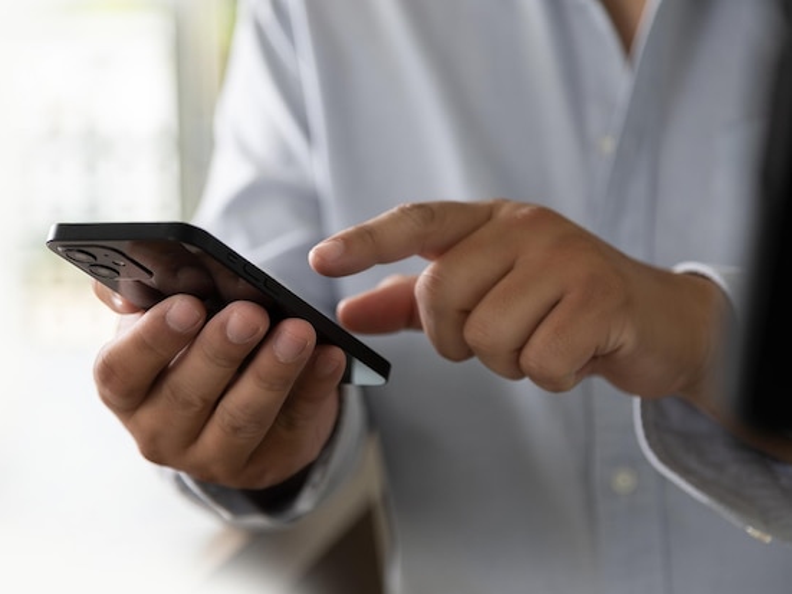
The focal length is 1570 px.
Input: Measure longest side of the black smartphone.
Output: 0.15 metres
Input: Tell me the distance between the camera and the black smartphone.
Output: 0.64 metres
